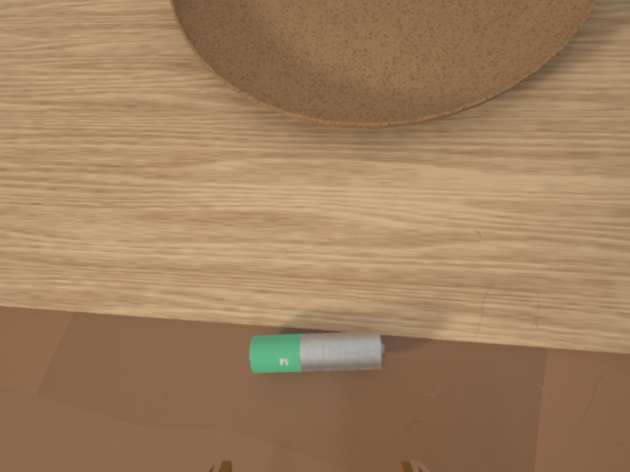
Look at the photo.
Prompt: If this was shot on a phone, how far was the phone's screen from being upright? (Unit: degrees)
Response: 71 deg

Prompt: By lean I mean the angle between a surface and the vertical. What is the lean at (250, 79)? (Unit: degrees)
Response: 66 deg

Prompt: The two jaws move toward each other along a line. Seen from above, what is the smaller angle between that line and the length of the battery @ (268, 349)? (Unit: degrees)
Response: 2 deg

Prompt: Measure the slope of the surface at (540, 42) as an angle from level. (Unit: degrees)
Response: 27 deg

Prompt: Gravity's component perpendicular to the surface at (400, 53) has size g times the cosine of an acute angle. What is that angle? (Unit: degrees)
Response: 0 deg

